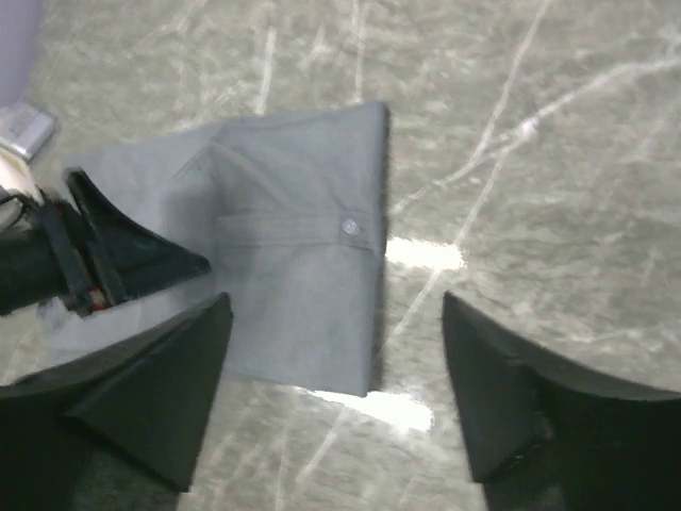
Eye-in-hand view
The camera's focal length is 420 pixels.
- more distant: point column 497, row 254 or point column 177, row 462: point column 497, row 254
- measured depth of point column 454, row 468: 0.32 metres
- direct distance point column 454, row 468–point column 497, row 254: 0.17 metres
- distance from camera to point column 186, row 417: 0.11 metres
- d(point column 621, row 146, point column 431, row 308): 0.18 metres
